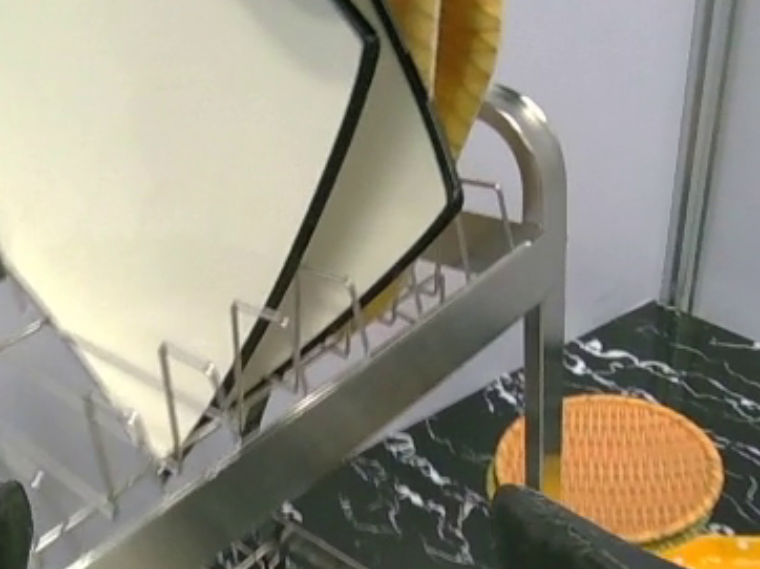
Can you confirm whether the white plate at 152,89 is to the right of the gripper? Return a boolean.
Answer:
False
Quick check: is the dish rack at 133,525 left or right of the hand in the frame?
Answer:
left
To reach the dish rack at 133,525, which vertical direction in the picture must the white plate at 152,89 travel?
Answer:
down
